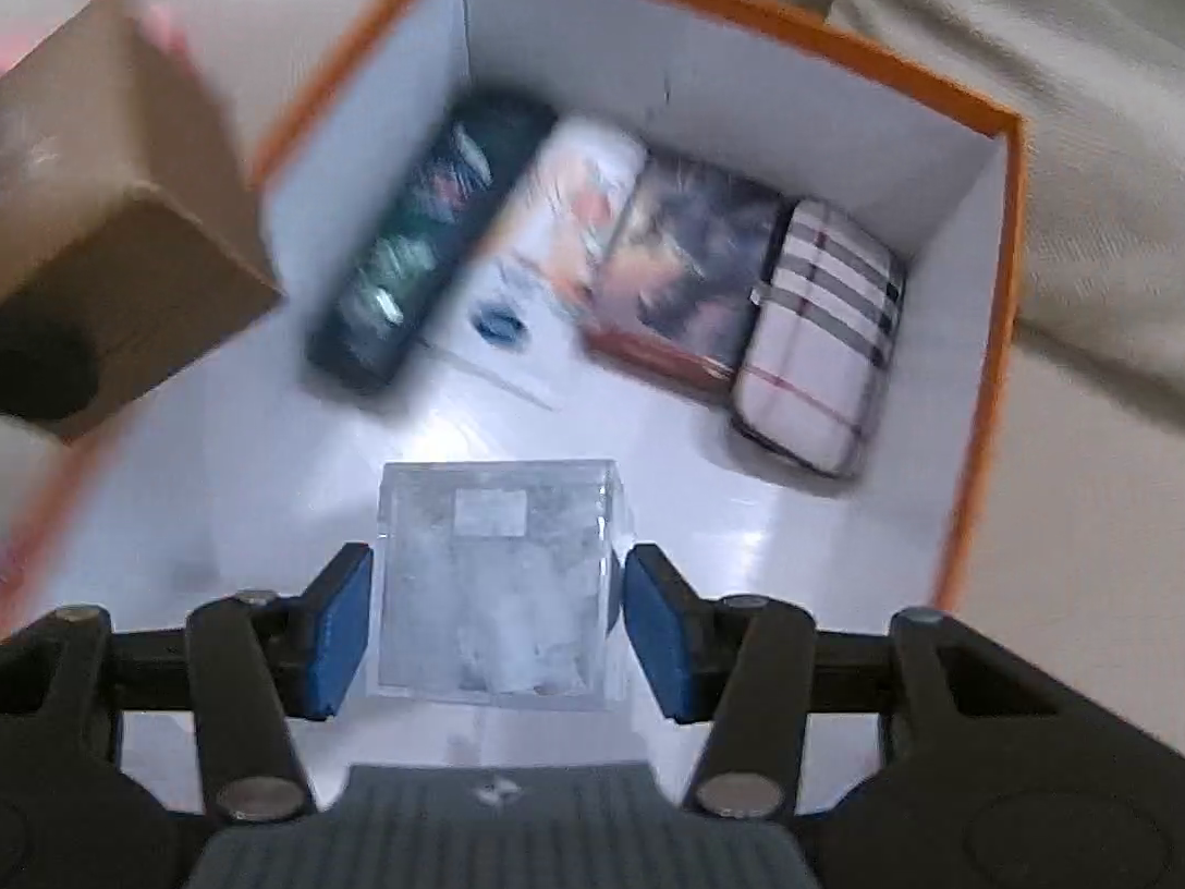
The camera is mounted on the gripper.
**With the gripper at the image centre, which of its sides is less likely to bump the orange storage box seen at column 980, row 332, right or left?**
left

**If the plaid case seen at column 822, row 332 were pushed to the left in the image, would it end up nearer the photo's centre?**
yes

